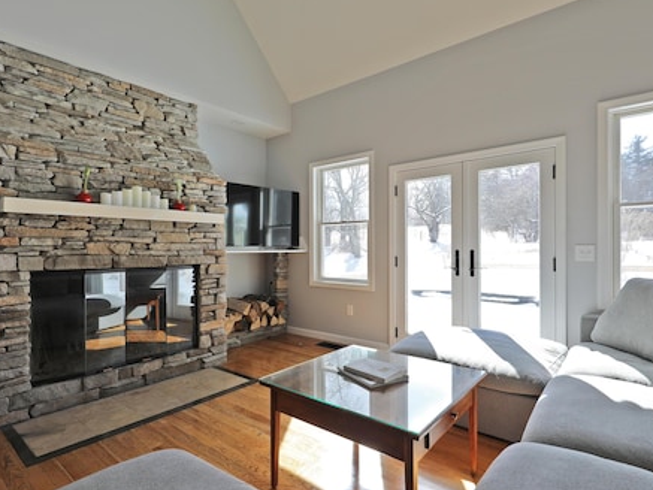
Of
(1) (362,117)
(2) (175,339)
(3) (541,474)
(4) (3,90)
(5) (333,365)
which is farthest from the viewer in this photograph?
(1) (362,117)

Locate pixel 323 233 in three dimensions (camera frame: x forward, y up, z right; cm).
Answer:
(465, 13, -4)

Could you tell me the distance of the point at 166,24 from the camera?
11.2 feet

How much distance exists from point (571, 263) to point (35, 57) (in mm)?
4226

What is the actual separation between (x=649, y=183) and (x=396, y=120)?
2.12 meters

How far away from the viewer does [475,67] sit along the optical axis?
11.5ft

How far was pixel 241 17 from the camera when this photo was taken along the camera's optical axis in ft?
13.6

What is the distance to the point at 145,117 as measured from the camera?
3383mm

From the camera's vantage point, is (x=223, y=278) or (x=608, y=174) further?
(x=223, y=278)

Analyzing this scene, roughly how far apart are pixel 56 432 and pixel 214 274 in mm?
1700

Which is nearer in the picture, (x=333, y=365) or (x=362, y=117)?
(x=333, y=365)

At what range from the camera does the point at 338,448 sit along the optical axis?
2.14 meters

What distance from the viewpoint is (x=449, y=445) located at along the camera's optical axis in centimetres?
220

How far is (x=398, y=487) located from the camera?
1.81 metres

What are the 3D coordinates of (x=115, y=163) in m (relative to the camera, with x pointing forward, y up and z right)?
(3.07, 0.64, -1.67)

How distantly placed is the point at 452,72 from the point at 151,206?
288 centimetres

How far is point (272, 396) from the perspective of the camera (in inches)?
70.4

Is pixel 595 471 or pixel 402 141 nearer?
pixel 595 471

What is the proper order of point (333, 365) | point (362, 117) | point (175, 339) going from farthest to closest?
point (362, 117), point (175, 339), point (333, 365)

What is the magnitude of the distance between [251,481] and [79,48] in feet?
10.4

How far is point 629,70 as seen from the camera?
111 inches

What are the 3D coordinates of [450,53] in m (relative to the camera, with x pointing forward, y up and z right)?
(3.63, 1.75, 1.12)

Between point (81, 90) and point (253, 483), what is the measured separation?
3031 mm
